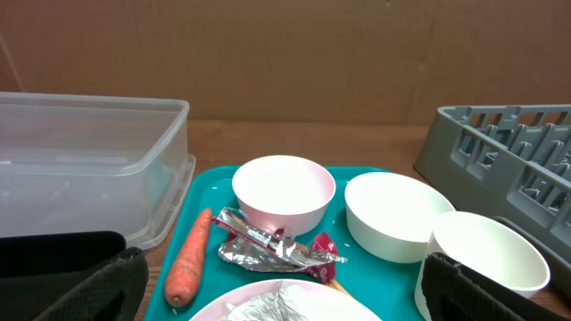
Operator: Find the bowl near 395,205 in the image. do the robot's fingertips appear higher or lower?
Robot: lower
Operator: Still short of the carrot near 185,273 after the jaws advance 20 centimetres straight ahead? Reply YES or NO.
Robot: NO
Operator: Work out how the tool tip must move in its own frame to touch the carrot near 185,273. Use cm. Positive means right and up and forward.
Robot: (-8.6, -12.2, 10.8)
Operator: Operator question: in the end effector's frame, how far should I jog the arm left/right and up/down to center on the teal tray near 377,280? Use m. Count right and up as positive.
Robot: (0.090, -0.158)
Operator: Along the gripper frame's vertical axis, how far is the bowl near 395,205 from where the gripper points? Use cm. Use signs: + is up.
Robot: -13.9
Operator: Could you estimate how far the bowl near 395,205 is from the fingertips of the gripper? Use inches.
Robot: 12.0
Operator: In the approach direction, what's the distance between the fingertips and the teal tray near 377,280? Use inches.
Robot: 5.2
